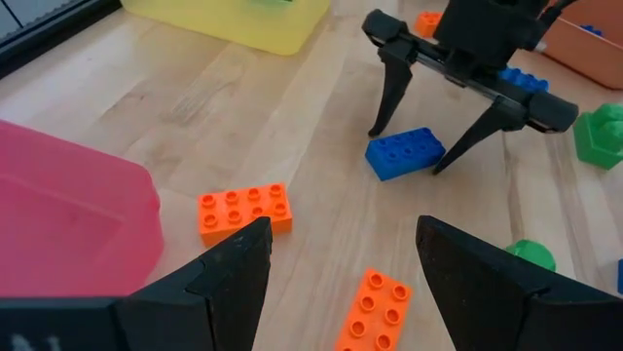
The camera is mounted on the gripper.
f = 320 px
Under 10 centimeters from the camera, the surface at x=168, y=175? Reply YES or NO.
NO

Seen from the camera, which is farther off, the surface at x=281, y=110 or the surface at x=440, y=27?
the surface at x=281, y=110

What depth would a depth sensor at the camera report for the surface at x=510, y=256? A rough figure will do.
7 centimeters

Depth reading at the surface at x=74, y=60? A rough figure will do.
33 centimeters

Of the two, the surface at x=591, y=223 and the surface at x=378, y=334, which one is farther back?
the surface at x=591, y=223

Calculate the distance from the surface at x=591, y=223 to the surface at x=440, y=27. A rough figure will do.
22 centimeters

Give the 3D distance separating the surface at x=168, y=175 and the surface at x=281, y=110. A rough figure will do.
12 centimeters

